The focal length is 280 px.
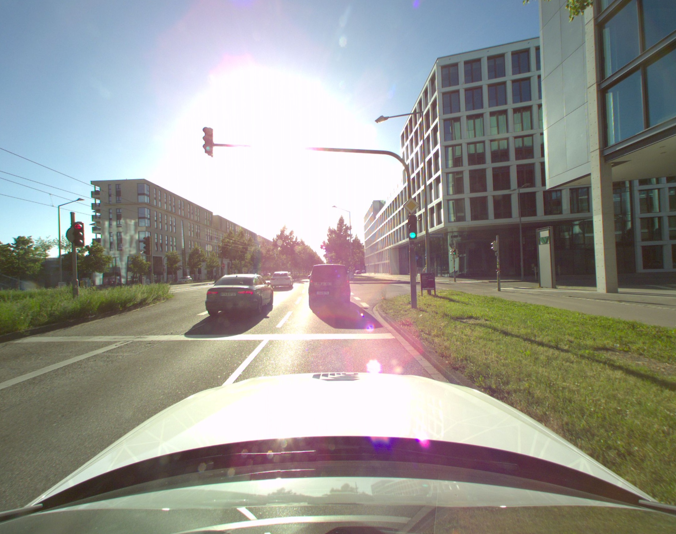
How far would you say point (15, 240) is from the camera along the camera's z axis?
27653mm

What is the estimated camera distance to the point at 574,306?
1082 centimetres

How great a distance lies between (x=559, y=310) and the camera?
995 cm

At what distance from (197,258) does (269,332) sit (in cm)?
6474

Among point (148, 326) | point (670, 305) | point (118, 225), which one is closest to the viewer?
point (148, 326)

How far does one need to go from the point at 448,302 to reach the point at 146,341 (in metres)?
9.55

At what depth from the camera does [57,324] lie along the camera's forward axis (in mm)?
7674

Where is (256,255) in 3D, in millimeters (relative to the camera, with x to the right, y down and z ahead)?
(-21696, -2918, 73704)

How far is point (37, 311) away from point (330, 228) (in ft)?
162

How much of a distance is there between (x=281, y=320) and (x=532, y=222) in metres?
37.7

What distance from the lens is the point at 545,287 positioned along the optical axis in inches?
760

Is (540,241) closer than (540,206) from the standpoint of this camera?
Yes

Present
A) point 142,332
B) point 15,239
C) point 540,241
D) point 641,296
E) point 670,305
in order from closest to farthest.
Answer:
point 142,332 < point 670,305 < point 641,296 < point 540,241 < point 15,239

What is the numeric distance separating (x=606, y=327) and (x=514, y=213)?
106 ft

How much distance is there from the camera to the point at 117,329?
24.6ft

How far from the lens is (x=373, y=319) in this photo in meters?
8.56

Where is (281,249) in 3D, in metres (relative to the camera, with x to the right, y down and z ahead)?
(-11.27, -3.30, 55.19)

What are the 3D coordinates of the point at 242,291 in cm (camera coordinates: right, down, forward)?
(-298, 75, 864)

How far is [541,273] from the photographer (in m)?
19.9

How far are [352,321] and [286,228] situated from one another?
49.3 metres

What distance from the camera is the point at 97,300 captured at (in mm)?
9364

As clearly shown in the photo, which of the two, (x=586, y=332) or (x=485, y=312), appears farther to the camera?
(x=485, y=312)

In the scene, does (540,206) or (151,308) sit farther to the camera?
(540,206)
